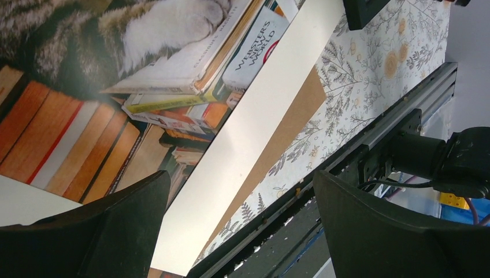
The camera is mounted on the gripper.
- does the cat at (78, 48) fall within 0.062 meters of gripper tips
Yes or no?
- No
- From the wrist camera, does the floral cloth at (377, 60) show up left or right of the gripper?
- Right
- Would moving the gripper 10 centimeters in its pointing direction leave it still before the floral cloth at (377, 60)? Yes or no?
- Yes
